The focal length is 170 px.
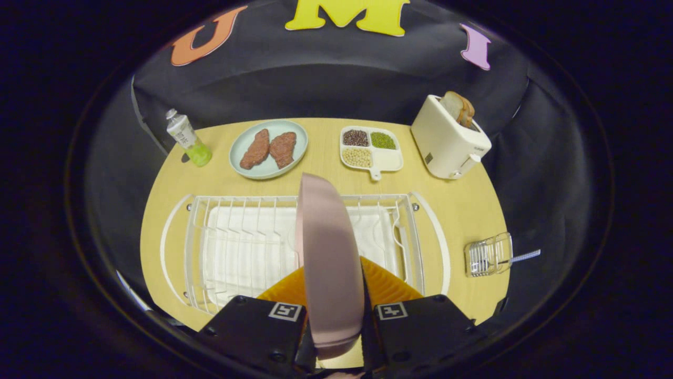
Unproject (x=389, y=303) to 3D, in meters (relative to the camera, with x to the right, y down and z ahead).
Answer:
(0.027, 0.070, 0.073)

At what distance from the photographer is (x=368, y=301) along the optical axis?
0.078 metres

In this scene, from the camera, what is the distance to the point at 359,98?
0.491 m

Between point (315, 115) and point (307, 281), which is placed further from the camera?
point (315, 115)

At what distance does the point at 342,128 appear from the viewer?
502 mm

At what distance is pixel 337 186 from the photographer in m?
0.381

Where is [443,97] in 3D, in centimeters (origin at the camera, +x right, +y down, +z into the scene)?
(27.7, -30.1, 32.1)

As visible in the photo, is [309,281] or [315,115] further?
[315,115]

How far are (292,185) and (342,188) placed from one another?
11.4 centimetres

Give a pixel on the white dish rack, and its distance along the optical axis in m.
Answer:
(236, 248), 0.279 m

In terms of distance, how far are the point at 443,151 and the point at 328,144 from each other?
0.304 meters

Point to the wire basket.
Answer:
(488, 255)

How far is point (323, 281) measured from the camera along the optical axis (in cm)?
8.2

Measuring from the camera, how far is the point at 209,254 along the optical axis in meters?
0.257

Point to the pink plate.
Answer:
[328,263]

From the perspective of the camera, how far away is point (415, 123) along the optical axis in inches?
17.34

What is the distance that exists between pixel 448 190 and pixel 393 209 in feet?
0.651

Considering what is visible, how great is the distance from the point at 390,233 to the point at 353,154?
244 millimetres

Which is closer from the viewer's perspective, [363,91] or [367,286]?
[367,286]

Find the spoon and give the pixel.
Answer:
(525,256)

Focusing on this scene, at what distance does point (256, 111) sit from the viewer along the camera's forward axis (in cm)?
47.5
